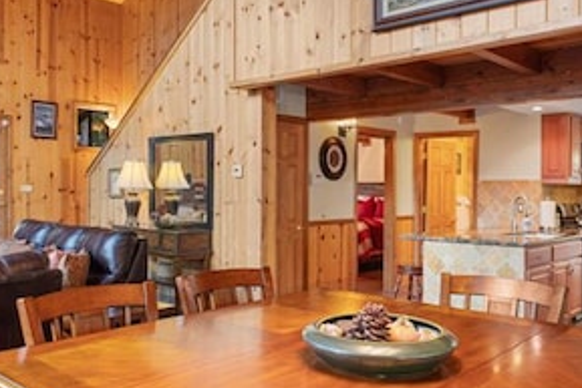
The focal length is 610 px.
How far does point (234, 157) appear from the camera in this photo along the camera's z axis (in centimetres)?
503

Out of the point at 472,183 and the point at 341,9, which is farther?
the point at 472,183

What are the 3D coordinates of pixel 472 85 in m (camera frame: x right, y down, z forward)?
(1.34, -0.81, 4.55)

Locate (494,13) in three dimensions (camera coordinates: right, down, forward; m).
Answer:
(1.10, -0.98, 3.34)

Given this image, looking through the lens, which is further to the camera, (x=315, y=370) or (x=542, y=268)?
(x=542, y=268)

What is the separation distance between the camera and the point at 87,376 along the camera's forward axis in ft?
4.70

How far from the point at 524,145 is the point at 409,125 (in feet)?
4.43

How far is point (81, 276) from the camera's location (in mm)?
3443

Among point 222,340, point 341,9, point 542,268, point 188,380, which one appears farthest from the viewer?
point 542,268

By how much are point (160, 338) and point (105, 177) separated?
5222 millimetres

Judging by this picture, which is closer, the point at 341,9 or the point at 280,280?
the point at 341,9

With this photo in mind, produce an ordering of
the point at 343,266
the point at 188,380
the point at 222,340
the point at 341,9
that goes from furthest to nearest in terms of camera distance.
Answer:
the point at 343,266 > the point at 341,9 > the point at 222,340 > the point at 188,380

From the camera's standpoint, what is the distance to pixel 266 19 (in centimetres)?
453

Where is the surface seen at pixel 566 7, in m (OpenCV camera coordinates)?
(1.38, -0.94, 3.08)

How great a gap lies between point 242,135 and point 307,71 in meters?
0.96

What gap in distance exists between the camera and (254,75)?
4.63 m

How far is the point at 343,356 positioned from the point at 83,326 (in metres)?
0.98

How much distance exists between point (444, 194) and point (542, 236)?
307cm

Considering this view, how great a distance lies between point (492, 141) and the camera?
6960 mm

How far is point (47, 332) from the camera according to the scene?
2027 mm

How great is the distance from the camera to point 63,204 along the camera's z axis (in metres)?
7.39

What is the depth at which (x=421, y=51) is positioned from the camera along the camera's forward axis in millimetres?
3636

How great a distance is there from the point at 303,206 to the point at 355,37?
1804 mm
